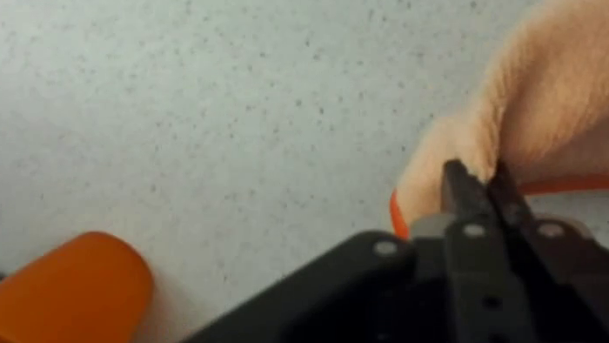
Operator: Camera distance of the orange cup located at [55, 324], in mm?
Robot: 294 mm
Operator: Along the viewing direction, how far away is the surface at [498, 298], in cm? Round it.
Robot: 10 cm
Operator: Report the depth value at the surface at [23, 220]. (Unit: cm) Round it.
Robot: 37 cm
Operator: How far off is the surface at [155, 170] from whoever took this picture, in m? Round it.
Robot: 0.31 m
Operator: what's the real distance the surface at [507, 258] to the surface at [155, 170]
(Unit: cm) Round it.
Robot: 22 cm
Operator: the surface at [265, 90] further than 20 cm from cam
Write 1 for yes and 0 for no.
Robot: 1
